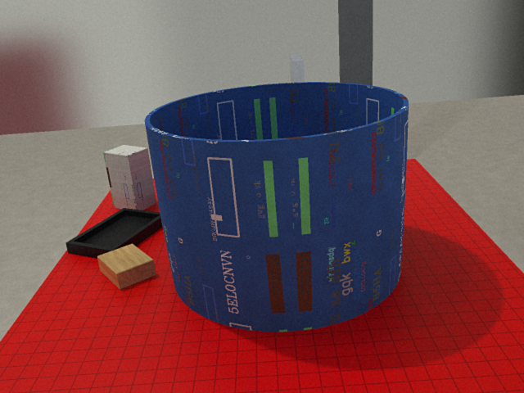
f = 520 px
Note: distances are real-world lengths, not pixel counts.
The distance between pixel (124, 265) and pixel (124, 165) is 210 mm.
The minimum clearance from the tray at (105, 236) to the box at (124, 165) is 17 mm.
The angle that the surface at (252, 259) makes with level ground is 89°.
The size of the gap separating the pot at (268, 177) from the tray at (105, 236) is 71 mm.
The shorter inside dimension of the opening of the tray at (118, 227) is 61 mm.
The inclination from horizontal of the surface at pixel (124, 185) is 90°.
